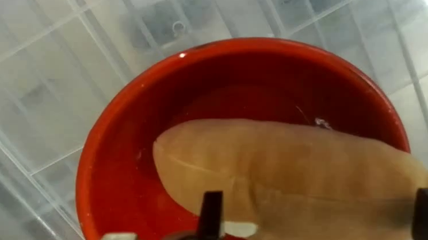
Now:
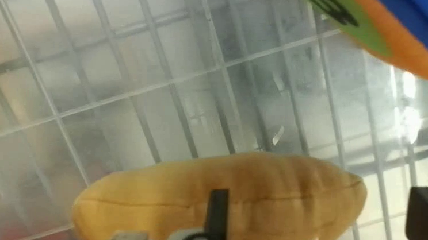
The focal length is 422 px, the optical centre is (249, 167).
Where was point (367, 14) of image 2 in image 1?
out of view
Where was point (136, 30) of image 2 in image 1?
out of view
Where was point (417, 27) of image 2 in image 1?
out of view
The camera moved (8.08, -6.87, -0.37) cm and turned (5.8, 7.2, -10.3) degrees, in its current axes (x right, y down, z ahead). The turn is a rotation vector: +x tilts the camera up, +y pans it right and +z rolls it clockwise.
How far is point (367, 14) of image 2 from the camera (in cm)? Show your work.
In image 1: out of view, so can't triangulate
Estimated depth ~ 13.3 cm
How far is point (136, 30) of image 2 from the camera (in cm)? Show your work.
In image 1: out of view, so can't triangulate
Estimated depth ~ 20.5 cm
